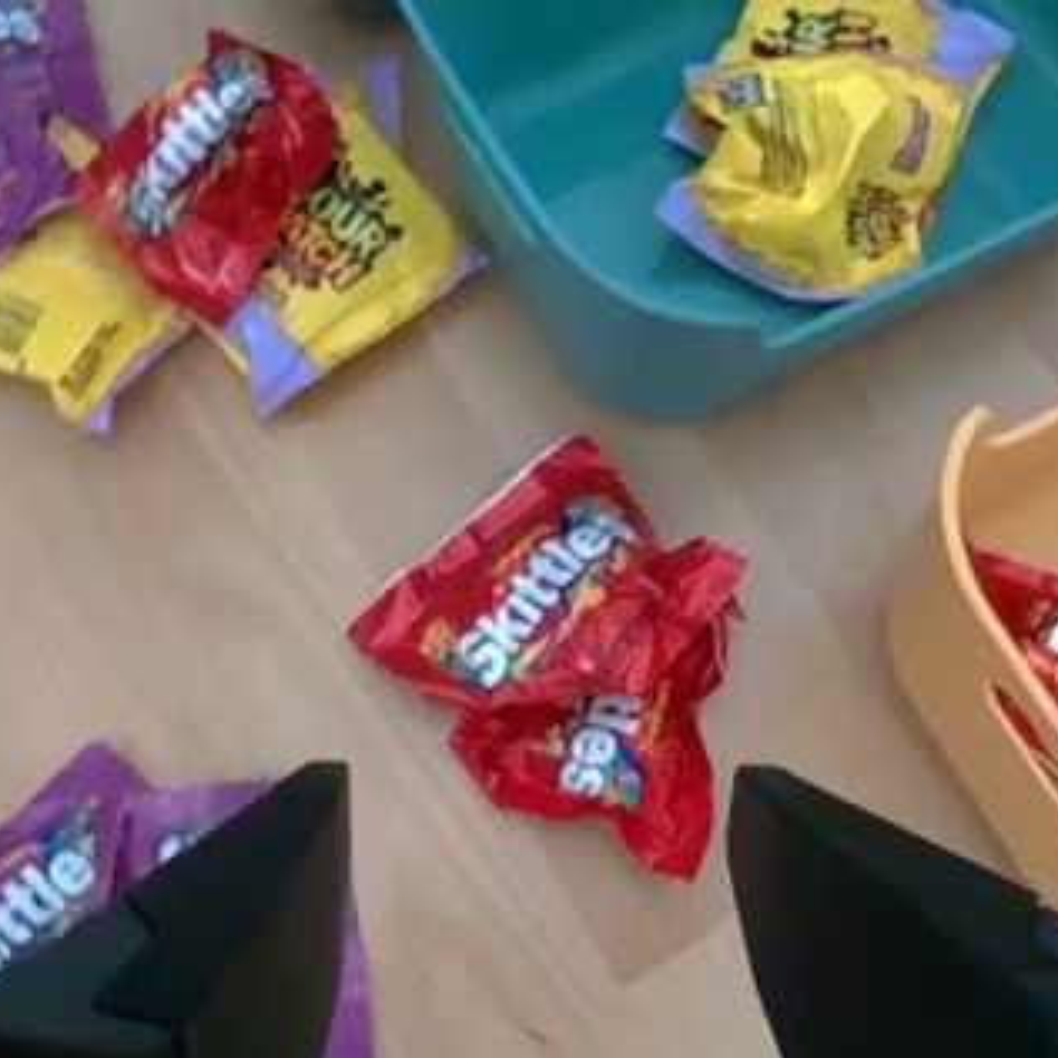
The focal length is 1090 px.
(1) Would tapping the red candy packet @ x=195, y=182 from the right move it closer to the middle of the image?
Solution: no
(2) If we want the red candy packet @ x=195, y=182 and the smaller red packet @ x=597, y=754 less likely to touch, which way should the smaller red packet @ x=597, y=754 be nudged sideways in the picture, right or left?
Solution: right
(3) If you scatter-plot the objects' pixel coordinates on matplotlib's default y-up axes without inverting them, which of the smaller red packet @ x=597, y=754 or the red candy packet @ x=195, y=182 is plotted lower?
Solution: the red candy packet
(4) With y pointing up, when moving the mouse from the red candy packet @ x=195, y=182 to the smaller red packet @ x=597, y=754, is the vertical offset positive or negative?
Solution: negative
